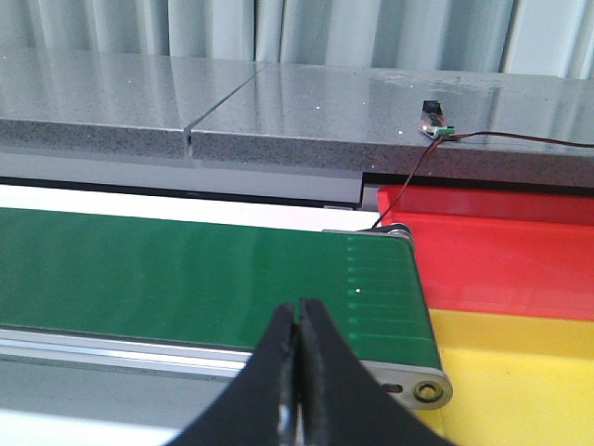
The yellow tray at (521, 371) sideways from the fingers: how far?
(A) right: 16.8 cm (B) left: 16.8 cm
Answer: (A) right: 16.8 cm
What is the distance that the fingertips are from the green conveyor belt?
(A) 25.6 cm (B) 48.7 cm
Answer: (A) 25.6 cm
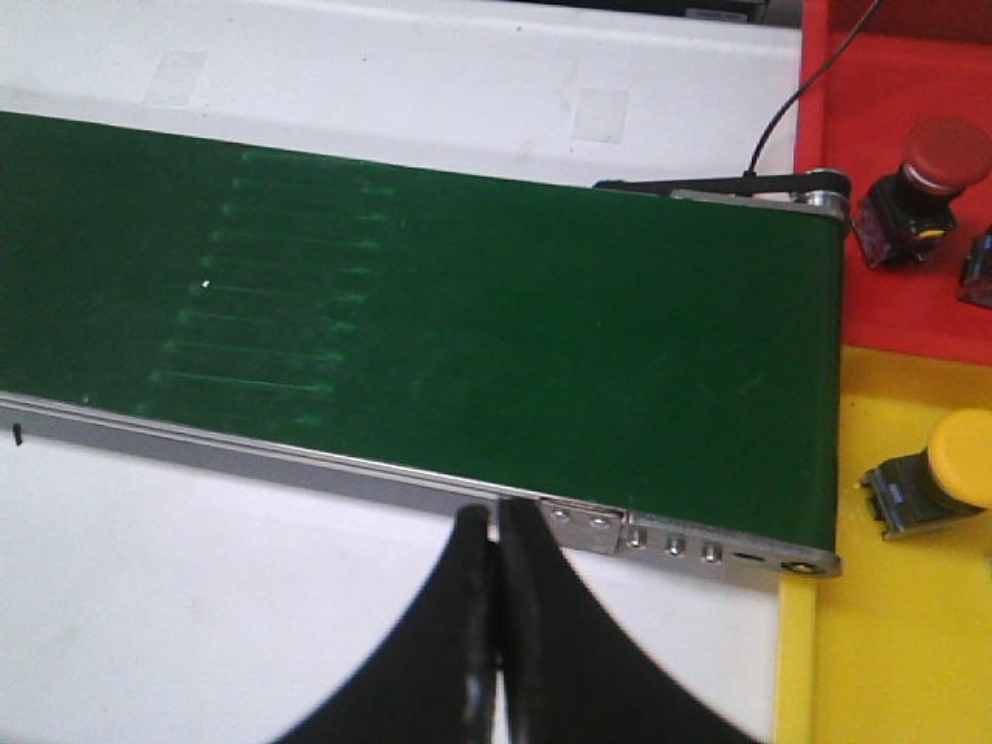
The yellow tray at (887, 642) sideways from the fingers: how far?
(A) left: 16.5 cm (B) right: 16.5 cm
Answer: (B) right: 16.5 cm
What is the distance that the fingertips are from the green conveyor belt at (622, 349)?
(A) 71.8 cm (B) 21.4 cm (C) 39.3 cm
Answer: (B) 21.4 cm
